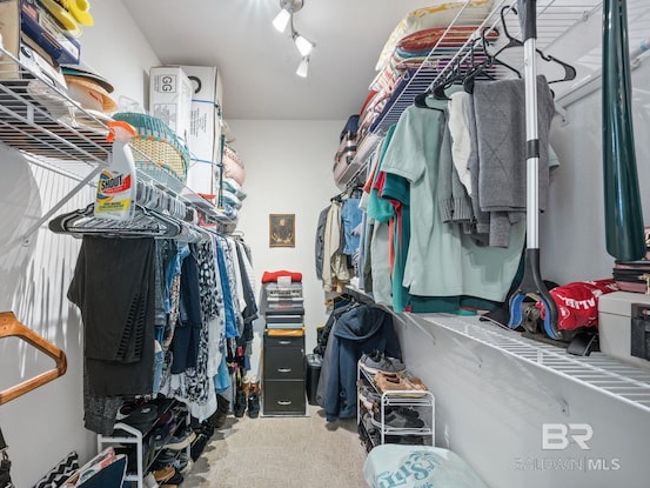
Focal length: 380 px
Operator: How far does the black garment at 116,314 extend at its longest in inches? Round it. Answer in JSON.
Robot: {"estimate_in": 18}
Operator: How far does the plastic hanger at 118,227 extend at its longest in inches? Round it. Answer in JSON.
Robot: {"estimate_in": 16}
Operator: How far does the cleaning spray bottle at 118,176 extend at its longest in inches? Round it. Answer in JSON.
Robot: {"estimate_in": 9}
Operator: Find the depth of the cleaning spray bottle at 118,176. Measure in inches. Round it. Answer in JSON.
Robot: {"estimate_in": 37}
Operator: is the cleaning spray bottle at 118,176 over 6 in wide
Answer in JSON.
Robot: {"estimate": false}
